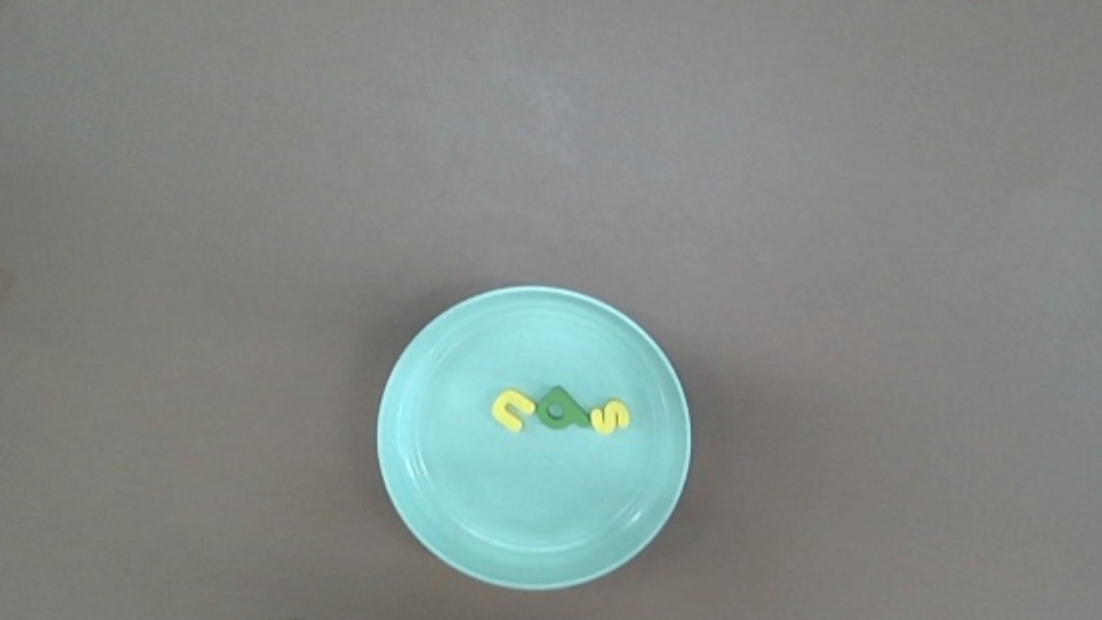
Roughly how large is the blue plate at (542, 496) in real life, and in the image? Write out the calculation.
Real size ≈ 19.7 cm
Edges: (378, 437), (689, 437)
Size in the image = 689 - 378 = 311 px
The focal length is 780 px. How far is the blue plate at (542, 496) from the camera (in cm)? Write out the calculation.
Distance = focal length * real size / size in the image = 780 * 19.7 / 311 = 49.4 cm
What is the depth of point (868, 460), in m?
0.522
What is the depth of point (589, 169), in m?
0.486
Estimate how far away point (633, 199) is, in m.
0.489
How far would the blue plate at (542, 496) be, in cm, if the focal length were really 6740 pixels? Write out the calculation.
Distance = focal length * real size / size in the image = 6740 * 19.7 / 311 = 426.9 cm
